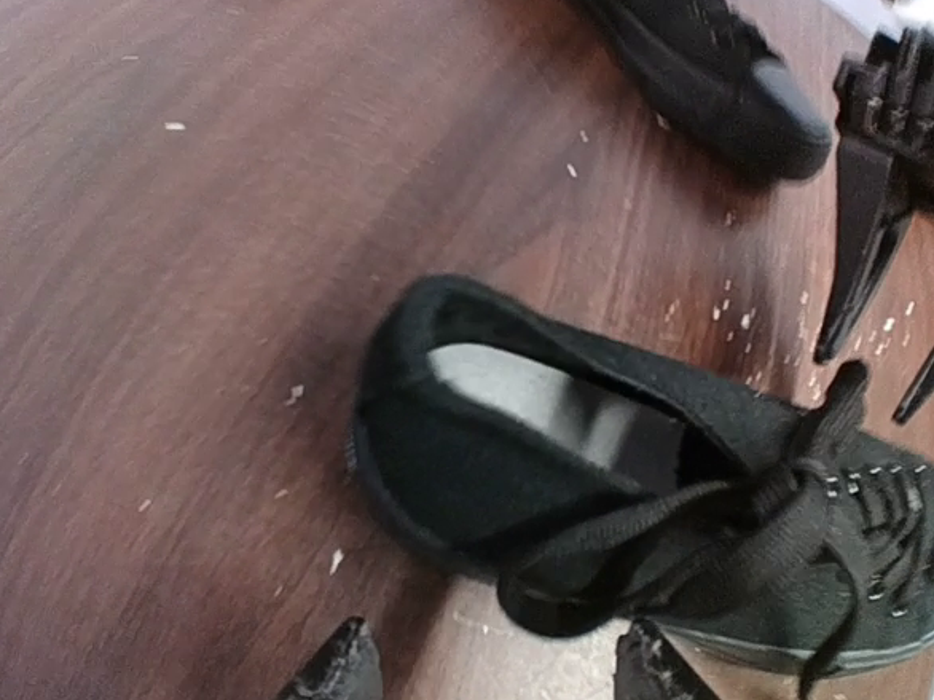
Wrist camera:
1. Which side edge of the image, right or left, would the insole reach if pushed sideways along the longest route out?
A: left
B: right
A
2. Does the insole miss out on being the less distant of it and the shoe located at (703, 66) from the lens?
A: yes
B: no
B
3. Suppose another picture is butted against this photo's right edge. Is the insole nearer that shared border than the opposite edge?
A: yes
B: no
A
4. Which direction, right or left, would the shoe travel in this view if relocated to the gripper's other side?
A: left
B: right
A
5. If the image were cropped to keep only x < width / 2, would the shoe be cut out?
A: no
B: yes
B
